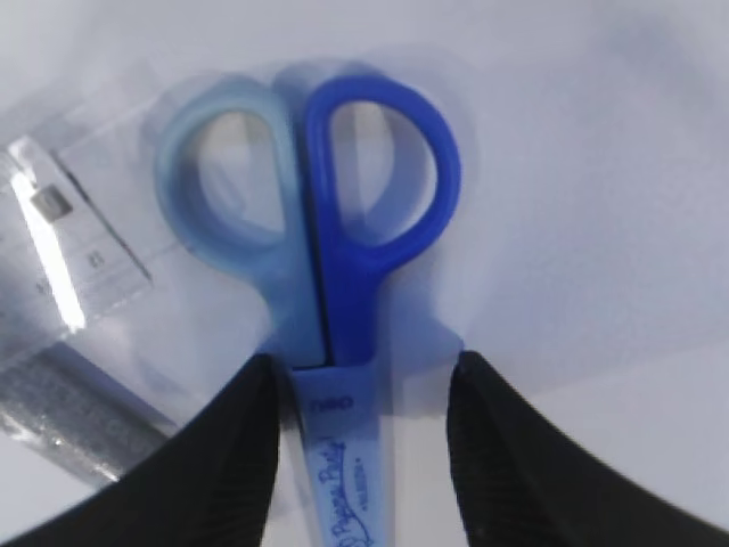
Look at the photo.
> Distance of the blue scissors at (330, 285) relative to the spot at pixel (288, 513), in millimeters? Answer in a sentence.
They're about 67mm apart.
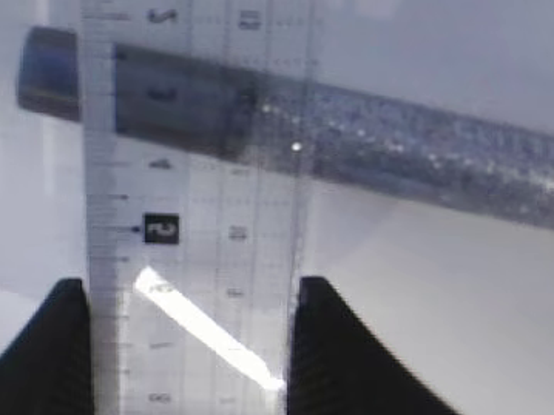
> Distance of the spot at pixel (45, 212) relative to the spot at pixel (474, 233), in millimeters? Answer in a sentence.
They're about 74mm apart.
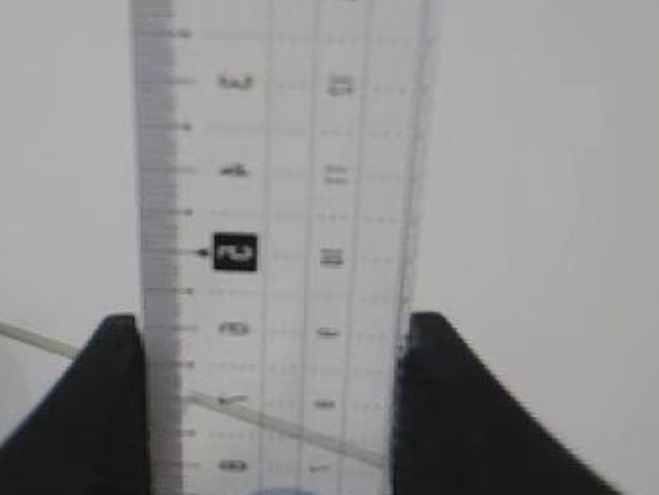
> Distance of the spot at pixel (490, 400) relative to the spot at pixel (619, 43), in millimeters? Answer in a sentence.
They're about 423mm apart.
